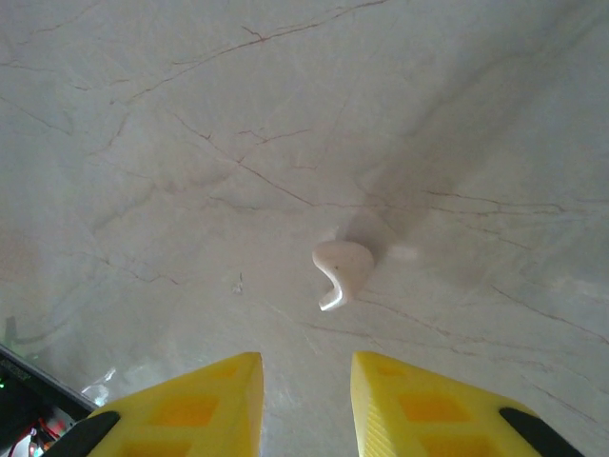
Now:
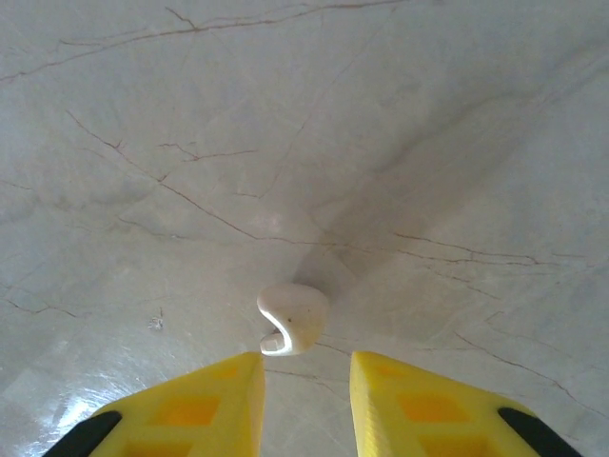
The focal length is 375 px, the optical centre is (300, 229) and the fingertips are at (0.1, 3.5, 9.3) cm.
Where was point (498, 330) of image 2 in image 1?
[534, 282]
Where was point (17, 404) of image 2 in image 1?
[136, 364]
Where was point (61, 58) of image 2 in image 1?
[172, 75]
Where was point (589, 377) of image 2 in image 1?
out of view
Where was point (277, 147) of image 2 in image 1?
[325, 124]
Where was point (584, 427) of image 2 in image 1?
out of view
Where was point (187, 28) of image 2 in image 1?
[257, 39]
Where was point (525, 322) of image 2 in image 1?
[561, 272]
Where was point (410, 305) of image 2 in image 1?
[447, 259]
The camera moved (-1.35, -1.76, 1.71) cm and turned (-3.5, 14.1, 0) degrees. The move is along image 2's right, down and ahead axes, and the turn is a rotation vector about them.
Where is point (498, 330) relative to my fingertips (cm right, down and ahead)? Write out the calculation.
In image 1: (534, 282)
Lens distortion: small
With the camera's turn undone = (534, 282) rotated by (3.5, -14.1, 0) degrees = (420, 254)
Parallax in x = 420 − 498 = -78 px
Pixels from centre = 420 − 300 = 120 px
Depth = (focal length × move right − pixels from centre × move ahead) / parallax = (375 × (-1.35) − 120 × 1.71) / (-78) = (-506.25 − 205.2) / (-78) = -711.45 / (-78) = 9.1 cm
Right of the camera = (x − centre x) × depth / focal length = (498 − 300) × 9.1 / 375 = 4.8 cm
Down from the camera = (y − centre y) × depth / focal length = (330 − 229) × 9.1 / 375 = 2.5 cm
Offset = (right, down, depth) − fingertips = (4.8, 2.5, 9.1) − (0.1, 3.5, 9.3) = (4.7, -1.0, -0.2) cm
If I closed now, would that point be between the fingertips? maybe
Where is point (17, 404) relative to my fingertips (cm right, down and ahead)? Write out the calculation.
In image 1: (136, 364)
Lens distortion: small
With the camera's turn undone = (136, 364) rotated by (3.5, -14.1, 0) degrees = (15, 357)
Parallax in y = 357 − 404 = -47 px
Pixels from centre = 357 − 229 = 128 px
Depth = (focal length × move down − pixels from centre × move ahead) / parallax = (375 × (-1.76) − 128 × 1.71) / (-47) = (-660 − 218.88) / (-47) = -878.88 / (-47) = 18.7 cm
Right of the camera = (x − centre x) × depth / focal length = (17 − 300) × 18.7 / 375 = -14.1 cm
Down from the camera = (y − centre y) × depth / focal length = (404 − 229) × 18.7 / 375 = 8.7 cm
Offset = (right, down, depth) − fingertips = (-14.1, 8.7, 18.7) − (0.1, 3.5, 9.3) = (-14.2, 5.2, 9.4) cm
If I closed now, would that point be between the fingertips? no
